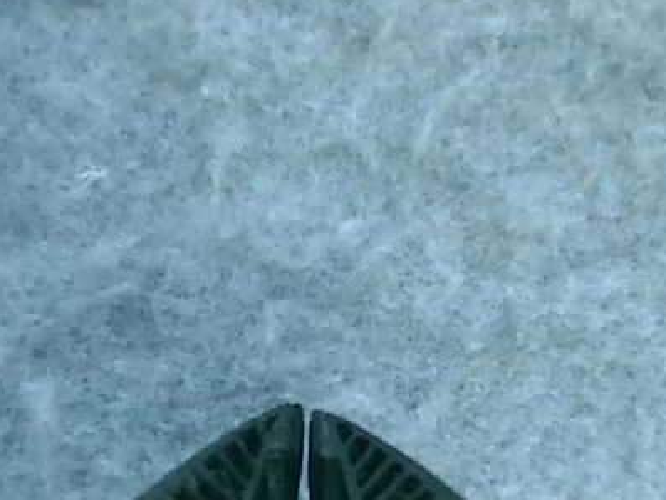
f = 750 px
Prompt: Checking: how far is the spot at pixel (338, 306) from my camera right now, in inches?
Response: 5

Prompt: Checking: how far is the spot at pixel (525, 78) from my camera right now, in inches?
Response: 6

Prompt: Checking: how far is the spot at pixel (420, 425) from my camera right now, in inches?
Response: 5

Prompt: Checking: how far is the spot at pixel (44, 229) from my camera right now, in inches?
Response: 6

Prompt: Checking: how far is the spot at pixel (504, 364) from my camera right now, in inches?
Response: 5

